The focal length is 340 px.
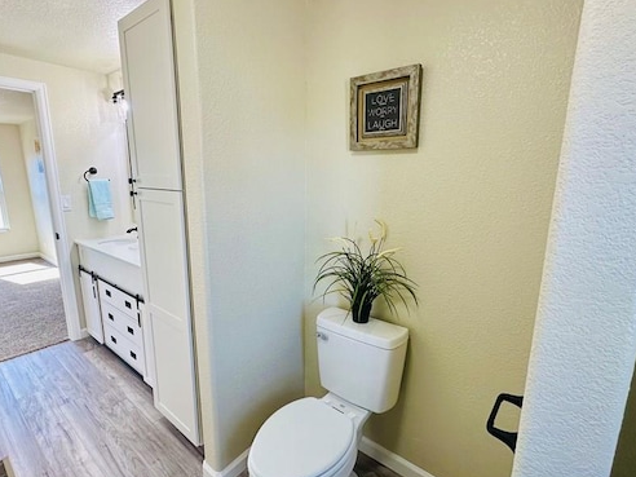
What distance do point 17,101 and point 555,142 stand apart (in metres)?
4.87

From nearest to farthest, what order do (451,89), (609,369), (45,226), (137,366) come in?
(609,369) < (451,89) < (137,366) < (45,226)

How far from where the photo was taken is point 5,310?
338 centimetres

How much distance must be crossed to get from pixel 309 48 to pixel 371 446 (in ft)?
6.65

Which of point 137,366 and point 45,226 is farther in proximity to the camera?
point 45,226

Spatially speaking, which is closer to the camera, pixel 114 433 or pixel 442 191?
pixel 442 191

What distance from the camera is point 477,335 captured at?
4.49 feet

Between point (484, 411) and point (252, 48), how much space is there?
1763mm

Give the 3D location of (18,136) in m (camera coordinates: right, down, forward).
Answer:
(-4.78, -1.63, 5.24)

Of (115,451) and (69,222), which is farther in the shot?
(69,222)

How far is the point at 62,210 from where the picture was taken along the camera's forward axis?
105 inches

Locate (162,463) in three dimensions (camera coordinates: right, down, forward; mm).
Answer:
(-786, 1131, 1660)

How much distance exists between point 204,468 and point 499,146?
1881 mm

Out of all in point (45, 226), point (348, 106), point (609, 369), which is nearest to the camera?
point (609, 369)

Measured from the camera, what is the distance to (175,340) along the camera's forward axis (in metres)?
1.68

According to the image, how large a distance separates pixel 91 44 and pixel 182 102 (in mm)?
1597

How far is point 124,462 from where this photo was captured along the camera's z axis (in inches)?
65.2

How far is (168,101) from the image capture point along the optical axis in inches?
56.4

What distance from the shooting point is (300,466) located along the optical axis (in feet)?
3.80

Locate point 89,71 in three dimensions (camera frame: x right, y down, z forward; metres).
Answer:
(-1.92, -1.39, 2.79)

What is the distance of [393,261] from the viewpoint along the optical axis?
5.11 feet

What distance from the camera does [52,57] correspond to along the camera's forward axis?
2.45 metres

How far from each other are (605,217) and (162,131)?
154cm
